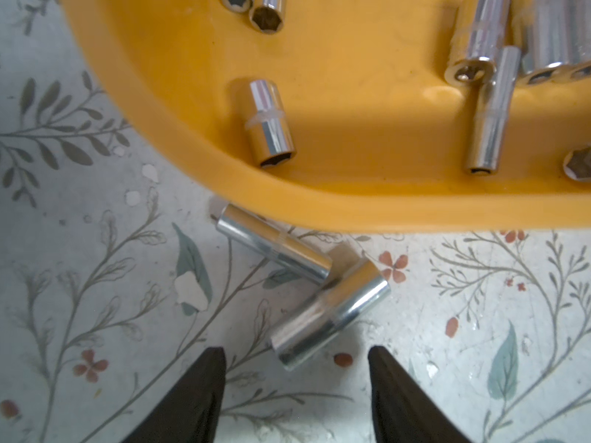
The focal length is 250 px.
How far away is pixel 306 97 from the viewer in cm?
10.0

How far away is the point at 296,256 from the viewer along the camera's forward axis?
0.312ft

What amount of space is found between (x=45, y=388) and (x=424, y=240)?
16.1 centimetres

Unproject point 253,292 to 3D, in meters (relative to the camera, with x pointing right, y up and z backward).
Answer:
(-0.017, -0.027, -0.101)

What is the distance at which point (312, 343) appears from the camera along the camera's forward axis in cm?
9.0

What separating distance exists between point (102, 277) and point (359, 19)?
0.142m

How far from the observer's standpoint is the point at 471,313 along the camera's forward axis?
0.343 feet

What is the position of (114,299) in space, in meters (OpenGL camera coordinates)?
(-0.071, -0.029, -0.100)

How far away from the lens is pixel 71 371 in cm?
9.9

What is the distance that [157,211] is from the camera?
0.102 m

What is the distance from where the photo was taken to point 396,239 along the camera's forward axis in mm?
104

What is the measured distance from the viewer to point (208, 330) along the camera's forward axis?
0.100 meters

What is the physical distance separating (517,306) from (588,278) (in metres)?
0.035

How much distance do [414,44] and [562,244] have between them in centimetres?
10.5
